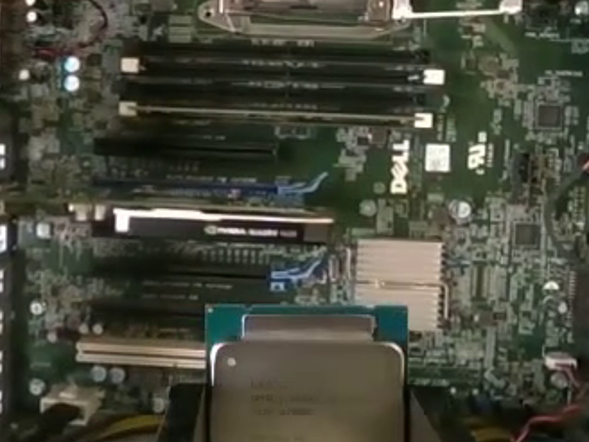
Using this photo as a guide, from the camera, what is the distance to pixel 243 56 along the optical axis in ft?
1.128

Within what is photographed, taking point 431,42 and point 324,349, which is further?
point 431,42

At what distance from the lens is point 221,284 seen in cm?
35.8

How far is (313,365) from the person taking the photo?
0.522 feet

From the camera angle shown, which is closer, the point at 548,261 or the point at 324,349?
the point at 324,349

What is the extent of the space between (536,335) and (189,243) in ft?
0.589

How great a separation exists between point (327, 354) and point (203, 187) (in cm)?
20.6

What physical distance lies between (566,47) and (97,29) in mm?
230

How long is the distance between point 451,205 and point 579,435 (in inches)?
4.69

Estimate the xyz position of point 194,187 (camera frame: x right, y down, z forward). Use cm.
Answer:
(-5.0, -1.7, 35.3)

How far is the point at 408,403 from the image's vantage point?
0.162m

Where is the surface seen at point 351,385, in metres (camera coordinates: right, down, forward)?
(0.012, 0.036, 0.159)

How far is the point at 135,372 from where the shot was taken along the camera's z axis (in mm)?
358

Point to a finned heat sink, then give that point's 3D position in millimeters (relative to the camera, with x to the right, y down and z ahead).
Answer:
[395,275], at (49, 27, 352)

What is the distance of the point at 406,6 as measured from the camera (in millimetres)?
334

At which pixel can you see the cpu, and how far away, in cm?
(302, 428), 16.0 cm

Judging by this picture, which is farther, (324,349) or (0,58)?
(0,58)

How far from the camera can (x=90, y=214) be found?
11.61 inches

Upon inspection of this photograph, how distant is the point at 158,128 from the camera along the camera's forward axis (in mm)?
348
